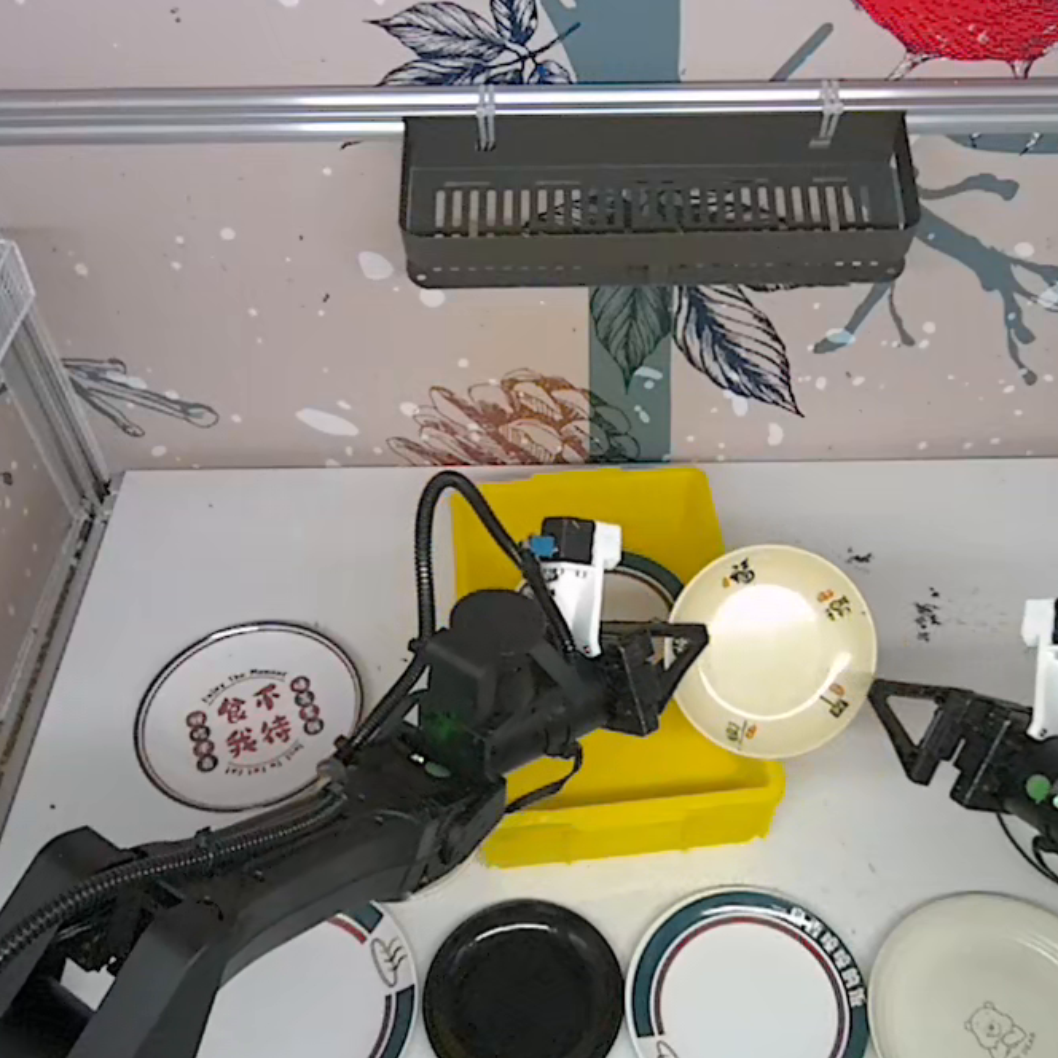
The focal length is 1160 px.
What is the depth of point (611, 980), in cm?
86.7
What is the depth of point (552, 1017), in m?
0.85
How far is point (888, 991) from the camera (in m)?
0.87
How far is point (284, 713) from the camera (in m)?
1.05
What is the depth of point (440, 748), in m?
0.69
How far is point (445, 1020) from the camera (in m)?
0.85
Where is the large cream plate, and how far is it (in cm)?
(1010, 1023), 86.3 cm
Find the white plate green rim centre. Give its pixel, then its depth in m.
(746, 1006), 0.865 m
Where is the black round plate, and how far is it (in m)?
(523, 999), 0.865 m
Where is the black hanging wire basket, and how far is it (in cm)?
(539, 198), 97.6 cm
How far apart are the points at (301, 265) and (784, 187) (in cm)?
45.8
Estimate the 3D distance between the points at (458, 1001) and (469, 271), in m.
0.57
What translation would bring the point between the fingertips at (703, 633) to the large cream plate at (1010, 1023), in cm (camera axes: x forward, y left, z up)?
3.0, -23.2, -29.2
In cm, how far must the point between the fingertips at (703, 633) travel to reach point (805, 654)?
7.5
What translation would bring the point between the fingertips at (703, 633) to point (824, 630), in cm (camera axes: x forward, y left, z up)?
0.9, -8.9, 0.2
